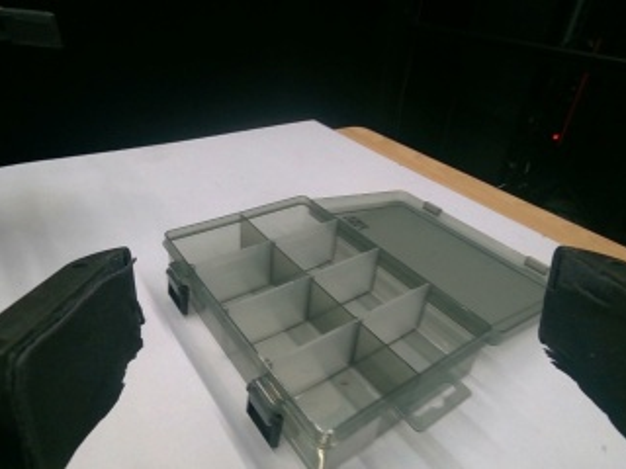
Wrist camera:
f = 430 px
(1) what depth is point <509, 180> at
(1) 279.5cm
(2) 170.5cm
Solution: 2
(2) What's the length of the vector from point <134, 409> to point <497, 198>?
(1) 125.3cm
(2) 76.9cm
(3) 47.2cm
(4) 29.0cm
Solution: 3
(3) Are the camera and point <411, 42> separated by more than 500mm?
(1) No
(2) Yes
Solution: 2
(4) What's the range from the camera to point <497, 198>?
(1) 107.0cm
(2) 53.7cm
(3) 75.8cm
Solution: 2
